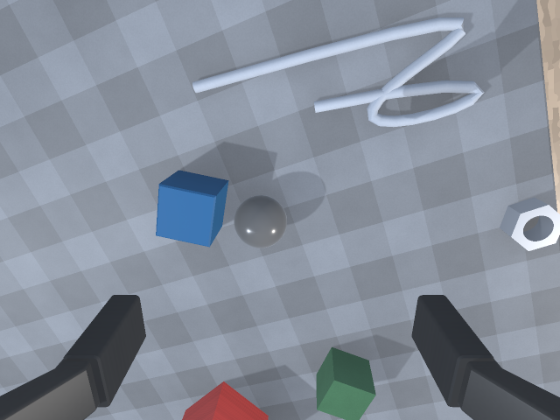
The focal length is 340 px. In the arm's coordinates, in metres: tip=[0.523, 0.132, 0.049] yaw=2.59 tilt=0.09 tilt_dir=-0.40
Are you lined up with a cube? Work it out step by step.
Cube: at (191, 207)
Spot straight below the gripper: (293, 205)
Offset right in the picture ~ -0.055 m
Offset up in the picture ~ 0.010 m
Picture right, in the arm's axes = (cos(yaw), sin(yaw)) = (cos(2.59), sin(2.59)) = (-0.852, 0.524)
Picture up, in the arm's axes = (-sin(yaw), cos(yaw)) = (-0.524, -0.852)
Move = offset right * picture right + offset up * picture up = -0.055 * (-0.852, 0.524) + 0.010 * (-0.524, -0.852) = (0.042, -0.037) m
New position = tip + move = (0.523, 0.132) + (0.042, -0.037) = (0.565, 0.095) m
Distance to move = sqrt(0.042**2 + (-0.037)**2) = 0.056 m
Lined up (within 0.02 m)? 0.056 >= 0.02, so no
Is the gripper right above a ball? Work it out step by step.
Ball: at (260, 221)
Spot straight below the gripper: (293, 205)
Offset right in the picture ~ -0.017 m
Offset up in the picture ~ 0.001 m
Picture right, in the arm's axes = (cos(yaw), sin(yaw)) = (cos(2.59), sin(2.59)) = (-0.852, 0.524)
Picture up, in the arm's axes = (-sin(yaw), cos(yaw)) = (-0.524, -0.852)
Move = offset right * picture right + offset up * picture up = -0.017 * (-0.852, 0.524) + 0.001 * (-0.524, -0.852) = (0.014, -0.010) m
New position = tip + move = (0.523, 0.132) + (0.014, -0.010) = (0.537, 0.122) m
Distance to move = sqrt(0.014**2 + (-0.010)**2) = 0.017 m
Lined up (within 0.02 m)? 0.017 < 0.02, so yes
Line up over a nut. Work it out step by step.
Nut: at (540, 231)
Spot straight below the gripper: (293, 205)
Offset right in the picture ~ 0.148 m
Offset up in the picture ~ -0.010 m
Picture right, in the arm's axes = (cos(yaw), sin(yaw)) = (cos(2.59), sin(2.59)) = (-0.852, 0.524)
Picture up, in the arm's axes = (-sin(yaw), cos(yaw)) = (-0.524, -0.852)
Move = offset right * picture right + offset up * picture up = 0.148 * (-0.852, 0.524) + (-0.010) * (-0.524, -0.852) = (-0.121, 0.086) m
New position = tip + move = (0.523, 0.132) + (-0.121, 0.086) = (0.402, 0.218) m
Distance to move = sqrt((-0.121)**2 + 0.086**2) = 0.148 m
Already lined up (within 0.02 m)? 0.148 >= 0.02, so no
